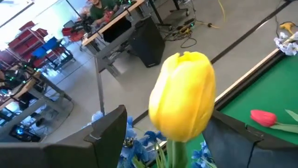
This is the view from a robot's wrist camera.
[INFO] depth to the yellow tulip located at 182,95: 7.1 cm.
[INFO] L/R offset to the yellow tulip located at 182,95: Right 0.5 cm.
